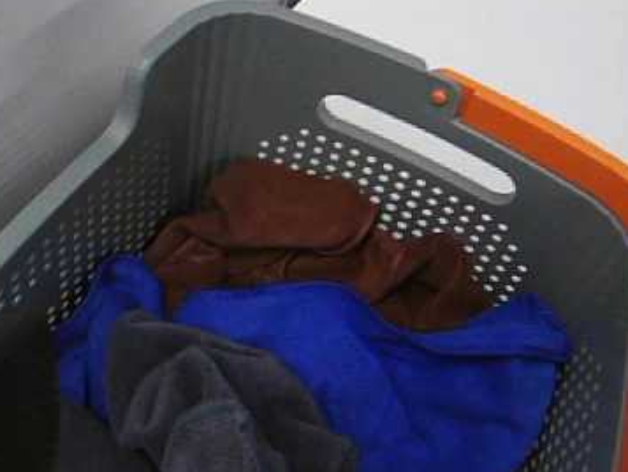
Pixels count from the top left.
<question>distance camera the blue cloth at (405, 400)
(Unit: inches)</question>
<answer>It's 18.9 in away.</answer>
